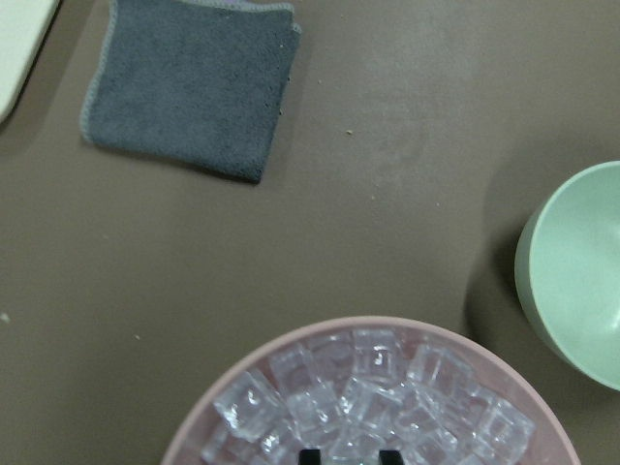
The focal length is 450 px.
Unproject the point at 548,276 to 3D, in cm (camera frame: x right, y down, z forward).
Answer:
(16.3, 3.1, 30.8)

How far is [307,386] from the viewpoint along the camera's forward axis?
0.228 metres

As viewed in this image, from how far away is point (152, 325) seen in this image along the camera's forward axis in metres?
0.291

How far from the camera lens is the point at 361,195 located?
31.4 centimetres

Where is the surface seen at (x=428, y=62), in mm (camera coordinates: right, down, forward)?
(87, -125, 333)

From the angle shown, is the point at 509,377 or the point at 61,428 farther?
the point at 61,428

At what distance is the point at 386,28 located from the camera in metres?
0.334

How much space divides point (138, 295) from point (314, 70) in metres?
0.199

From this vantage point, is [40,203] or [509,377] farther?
[40,203]

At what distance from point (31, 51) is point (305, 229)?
22.7 centimetres

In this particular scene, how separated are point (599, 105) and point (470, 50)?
106mm

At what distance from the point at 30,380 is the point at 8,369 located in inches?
0.62

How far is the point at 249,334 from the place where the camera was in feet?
0.966

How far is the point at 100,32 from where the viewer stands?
0.318m

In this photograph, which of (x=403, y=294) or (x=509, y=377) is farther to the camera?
(x=403, y=294)

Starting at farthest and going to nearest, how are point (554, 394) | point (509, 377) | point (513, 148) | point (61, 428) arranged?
1. point (513, 148)
2. point (554, 394)
3. point (61, 428)
4. point (509, 377)

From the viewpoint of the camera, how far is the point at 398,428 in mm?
231

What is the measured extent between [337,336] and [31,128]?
0.250 metres

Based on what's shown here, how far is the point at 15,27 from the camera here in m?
0.312

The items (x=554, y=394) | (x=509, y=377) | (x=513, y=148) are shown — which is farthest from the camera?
(x=513, y=148)

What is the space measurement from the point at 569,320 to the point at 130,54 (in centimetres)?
35.0

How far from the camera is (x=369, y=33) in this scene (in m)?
0.332

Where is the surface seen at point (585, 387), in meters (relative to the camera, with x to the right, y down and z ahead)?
(0.188, 0.107, 0.305)
